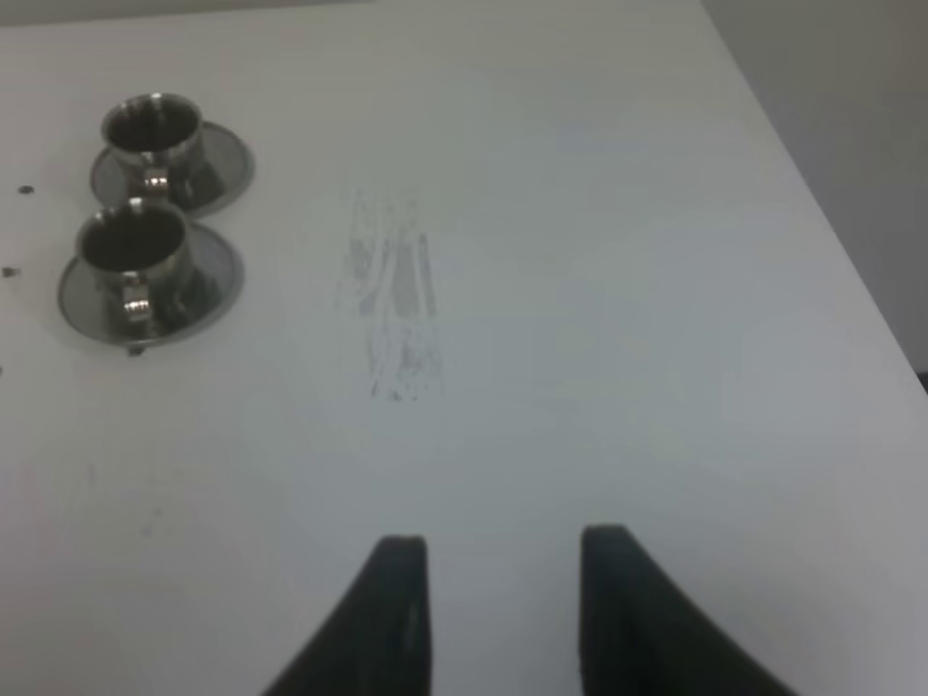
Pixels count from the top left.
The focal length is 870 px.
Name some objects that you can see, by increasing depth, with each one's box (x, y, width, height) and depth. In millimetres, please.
- metal cup: [77, 199, 119, 137], 466 mm
- metal saucer: [58, 223, 186, 128], 484 mm
- metal cup: [102, 93, 104, 104], 534 mm
- metal saucer: [91, 122, 163, 96], 542 mm

